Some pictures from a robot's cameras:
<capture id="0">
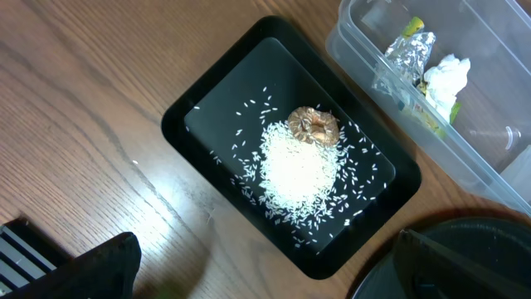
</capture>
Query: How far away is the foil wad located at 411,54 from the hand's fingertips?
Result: Measured from the fingertips, the foil wad located at 411,54 is 0.322 m away.
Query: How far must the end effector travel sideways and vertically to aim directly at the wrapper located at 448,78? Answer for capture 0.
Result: Before approaching the wrapper located at 448,78, the arm must first move 0.217 m right and 0.008 m up.
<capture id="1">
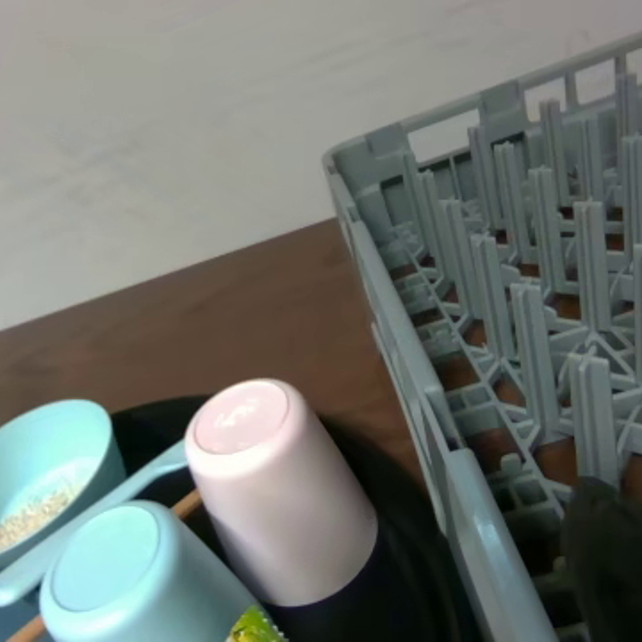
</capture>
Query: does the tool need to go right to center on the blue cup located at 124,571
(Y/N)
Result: N
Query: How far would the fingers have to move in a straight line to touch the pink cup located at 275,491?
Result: The distance from the fingertips to the pink cup located at 275,491 is 0.145 m.
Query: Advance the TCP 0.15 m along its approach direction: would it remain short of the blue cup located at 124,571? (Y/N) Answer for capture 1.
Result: N
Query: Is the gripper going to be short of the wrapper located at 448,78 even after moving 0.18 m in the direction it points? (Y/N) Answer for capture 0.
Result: Y
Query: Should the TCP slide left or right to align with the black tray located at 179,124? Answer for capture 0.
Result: The lateral correction needed for the black tray located at 179,124 is to the left.
